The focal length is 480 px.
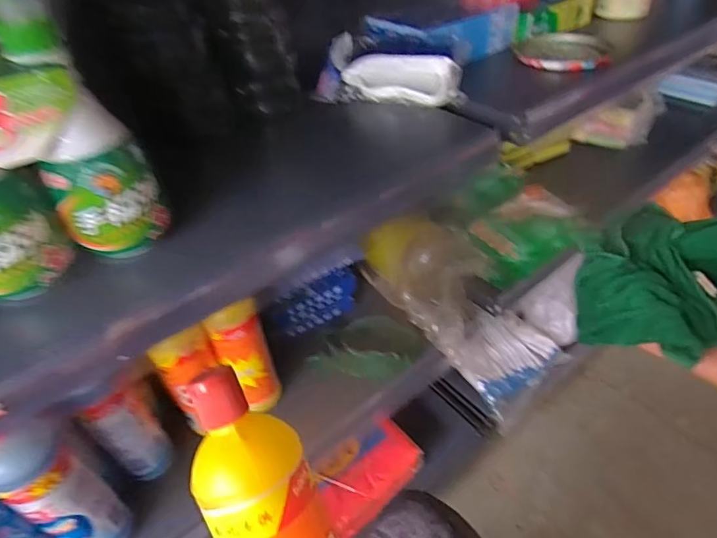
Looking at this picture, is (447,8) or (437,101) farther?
(447,8)

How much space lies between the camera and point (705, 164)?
137.6 cm

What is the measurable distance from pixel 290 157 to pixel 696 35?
65.6cm

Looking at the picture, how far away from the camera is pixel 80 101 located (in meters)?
0.340

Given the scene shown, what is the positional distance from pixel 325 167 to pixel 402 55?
174mm

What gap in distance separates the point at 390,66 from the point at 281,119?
152 millimetres

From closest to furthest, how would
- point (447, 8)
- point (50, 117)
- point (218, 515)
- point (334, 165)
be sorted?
point (218, 515) → point (50, 117) → point (334, 165) → point (447, 8)

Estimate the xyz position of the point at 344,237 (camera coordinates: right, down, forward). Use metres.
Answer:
(-0.019, -0.045, 0.693)

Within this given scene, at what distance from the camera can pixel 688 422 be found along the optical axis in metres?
0.999

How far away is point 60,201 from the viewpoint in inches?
14.27

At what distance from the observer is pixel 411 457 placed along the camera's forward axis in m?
0.792

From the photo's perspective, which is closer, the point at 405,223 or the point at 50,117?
the point at 50,117

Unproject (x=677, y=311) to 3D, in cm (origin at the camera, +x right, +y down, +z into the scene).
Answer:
(22.1, 3.0, 31.5)

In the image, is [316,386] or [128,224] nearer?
[128,224]

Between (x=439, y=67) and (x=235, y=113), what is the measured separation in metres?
0.248

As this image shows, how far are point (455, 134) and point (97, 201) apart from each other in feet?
1.375

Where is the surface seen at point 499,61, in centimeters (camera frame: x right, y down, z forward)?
(24.3, -35.4, 79.8)

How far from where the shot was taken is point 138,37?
482mm

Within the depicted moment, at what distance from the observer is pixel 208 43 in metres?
0.506

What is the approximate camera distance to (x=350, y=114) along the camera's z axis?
0.625m

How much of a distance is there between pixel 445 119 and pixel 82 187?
16.25 inches

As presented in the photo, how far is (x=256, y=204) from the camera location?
0.609 meters

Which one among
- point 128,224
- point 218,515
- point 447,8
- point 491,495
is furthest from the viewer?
point 491,495
